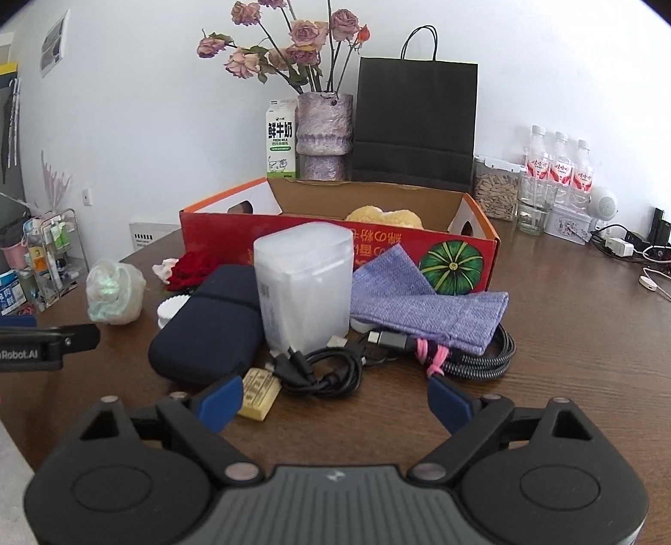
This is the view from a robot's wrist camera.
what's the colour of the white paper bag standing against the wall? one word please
black
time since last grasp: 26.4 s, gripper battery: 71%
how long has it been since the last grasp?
it's been 26.4 s since the last grasp.
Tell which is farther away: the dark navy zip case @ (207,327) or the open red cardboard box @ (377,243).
the open red cardboard box
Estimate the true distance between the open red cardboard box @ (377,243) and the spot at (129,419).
about 24.3 centimeters
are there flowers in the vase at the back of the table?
yes, there are pinkish flowers in it.
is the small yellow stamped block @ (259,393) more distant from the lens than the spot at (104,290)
no
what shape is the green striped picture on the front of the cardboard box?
it's round, like a whole watermelon or pumpkin.
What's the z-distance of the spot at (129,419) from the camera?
about 6.5 centimeters
